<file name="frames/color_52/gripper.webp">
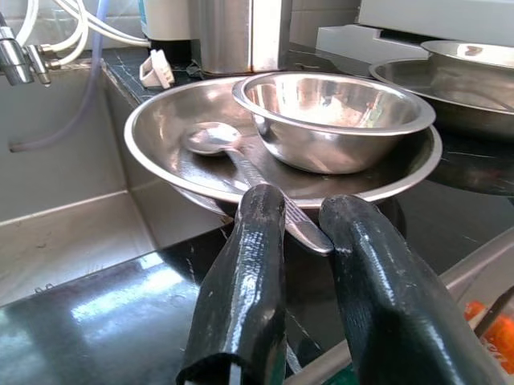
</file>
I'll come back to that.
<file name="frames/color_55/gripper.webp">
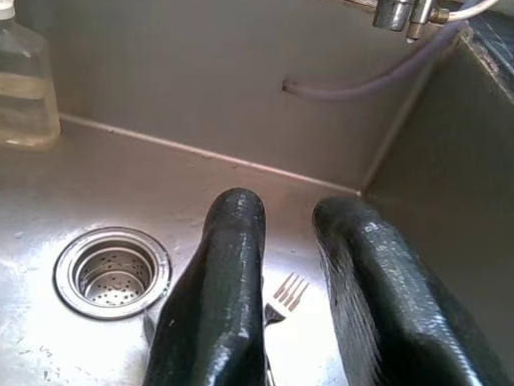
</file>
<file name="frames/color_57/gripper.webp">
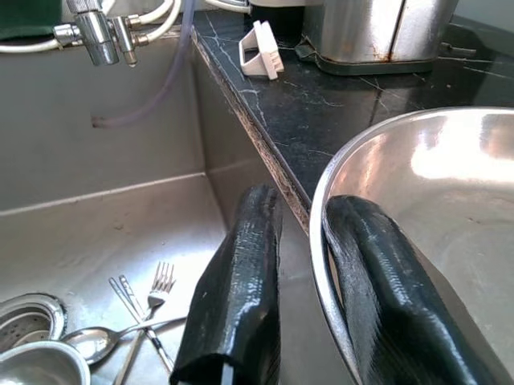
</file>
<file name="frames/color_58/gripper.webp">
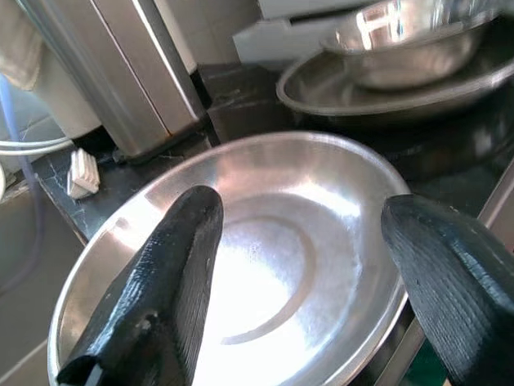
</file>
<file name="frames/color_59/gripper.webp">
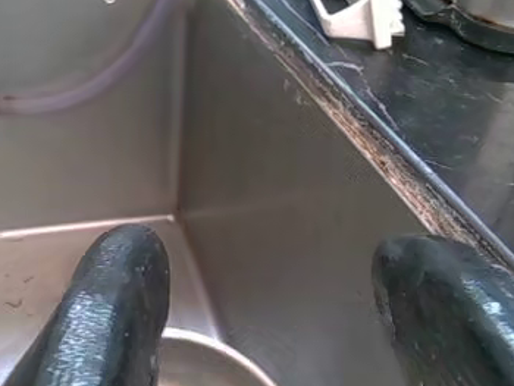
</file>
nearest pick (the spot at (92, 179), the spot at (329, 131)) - The spot at (329, 131)
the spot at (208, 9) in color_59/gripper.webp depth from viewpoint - 374 millimeters
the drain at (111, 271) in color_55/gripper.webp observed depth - 381 millimeters
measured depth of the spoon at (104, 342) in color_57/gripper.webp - 335 millimeters
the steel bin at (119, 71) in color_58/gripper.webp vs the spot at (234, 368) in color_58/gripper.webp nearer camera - The spot at (234, 368) in color_58/gripper.webp
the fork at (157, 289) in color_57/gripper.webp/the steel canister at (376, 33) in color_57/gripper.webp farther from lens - The fork
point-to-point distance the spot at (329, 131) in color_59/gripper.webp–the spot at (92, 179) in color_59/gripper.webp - 283 millimeters
